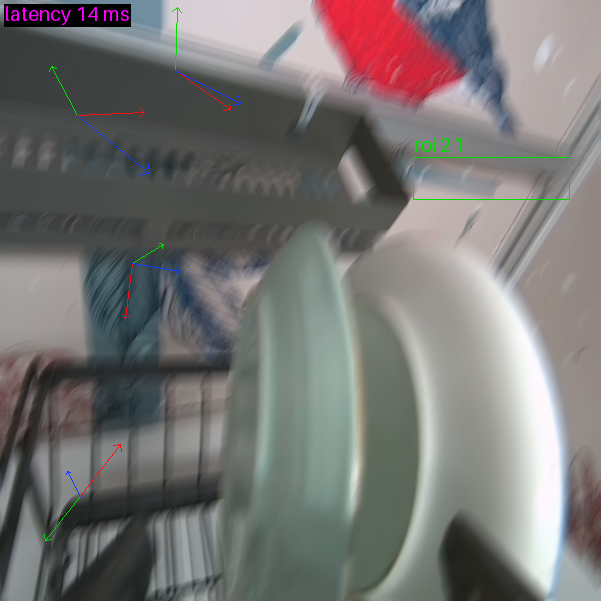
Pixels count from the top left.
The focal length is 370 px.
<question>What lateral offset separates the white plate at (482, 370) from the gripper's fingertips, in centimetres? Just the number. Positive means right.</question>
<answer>6.2</answer>
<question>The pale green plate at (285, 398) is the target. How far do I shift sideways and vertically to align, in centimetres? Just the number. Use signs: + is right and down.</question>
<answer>[-0.2, -1.4]</answer>
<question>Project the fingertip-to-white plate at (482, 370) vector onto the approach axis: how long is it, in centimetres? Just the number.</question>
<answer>3.8</answer>
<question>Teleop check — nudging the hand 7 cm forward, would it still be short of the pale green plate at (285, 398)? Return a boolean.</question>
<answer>False</answer>
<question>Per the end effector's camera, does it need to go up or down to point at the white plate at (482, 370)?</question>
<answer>up</answer>
